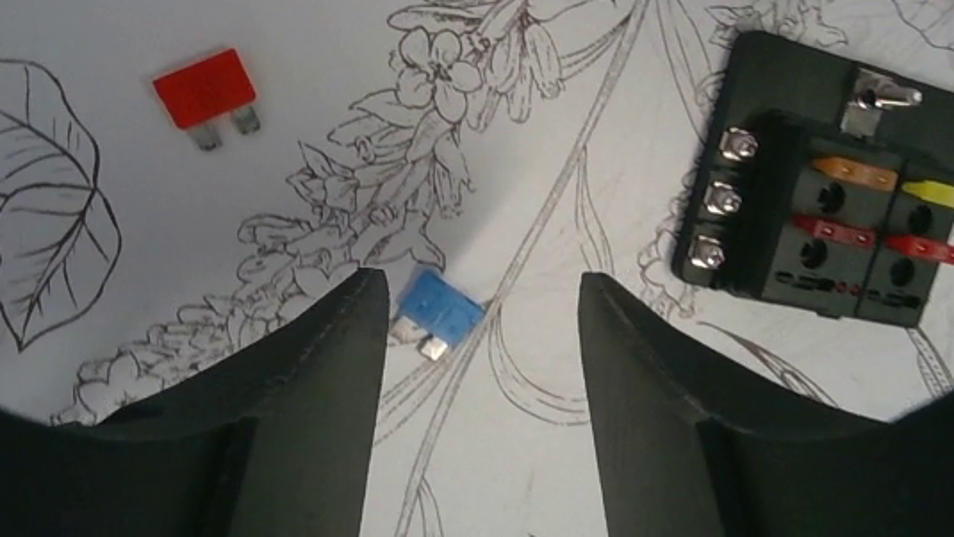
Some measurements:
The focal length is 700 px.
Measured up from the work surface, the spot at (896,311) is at 2.0 cm.
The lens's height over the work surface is 17.0 cm.
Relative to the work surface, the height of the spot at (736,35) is 0.0 cm.
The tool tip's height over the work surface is 3.0 cm.
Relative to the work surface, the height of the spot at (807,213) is 2.1 cm.
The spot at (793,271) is 2.0 cm above the work surface.
